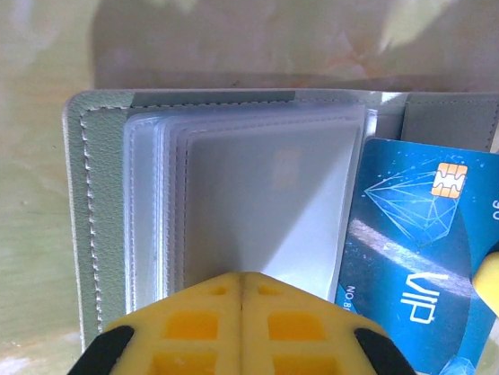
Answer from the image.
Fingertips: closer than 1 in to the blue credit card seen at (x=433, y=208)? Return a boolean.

False

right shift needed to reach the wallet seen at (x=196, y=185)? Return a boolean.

False

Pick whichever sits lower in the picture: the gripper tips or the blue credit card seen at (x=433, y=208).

The gripper tips

